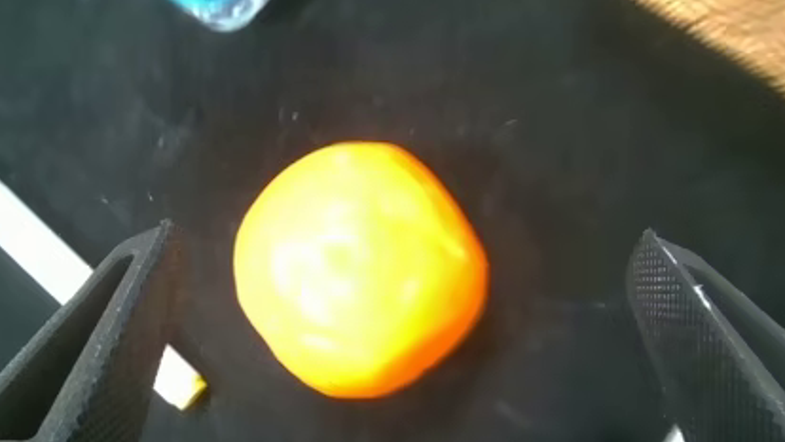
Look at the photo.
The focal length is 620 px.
Please work out how wide the orange is. Give it in centimeters.
6.6 cm.
